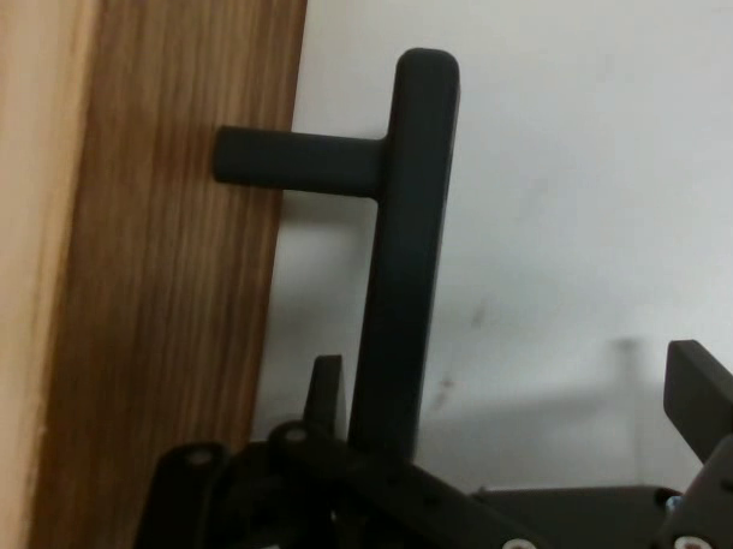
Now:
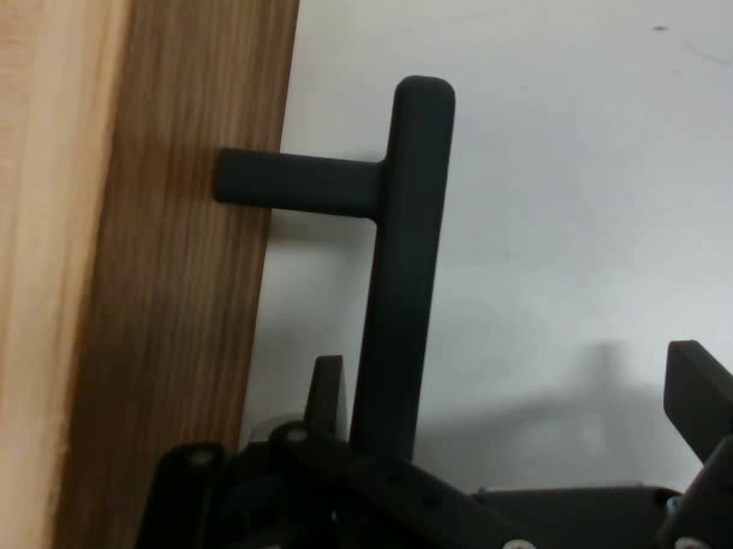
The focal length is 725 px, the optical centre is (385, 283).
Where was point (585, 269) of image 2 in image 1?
out of view
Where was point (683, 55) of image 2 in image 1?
out of view
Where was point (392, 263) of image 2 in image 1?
moved
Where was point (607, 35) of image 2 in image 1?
out of view
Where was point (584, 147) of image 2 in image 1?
out of view
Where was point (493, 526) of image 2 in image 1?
on the gripper
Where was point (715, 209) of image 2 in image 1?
out of view
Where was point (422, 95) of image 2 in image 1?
moved
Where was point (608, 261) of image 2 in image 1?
out of view
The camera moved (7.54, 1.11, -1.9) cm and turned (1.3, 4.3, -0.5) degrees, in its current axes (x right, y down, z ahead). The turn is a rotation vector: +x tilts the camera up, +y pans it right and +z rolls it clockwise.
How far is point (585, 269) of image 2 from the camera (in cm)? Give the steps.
In image 1: out of view, so can't triangulate
Depth ≈ 22.2 cm
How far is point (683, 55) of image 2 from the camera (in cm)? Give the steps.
In image 1: out of view, so can't triangulate
Depth ≈ 22.4 cm
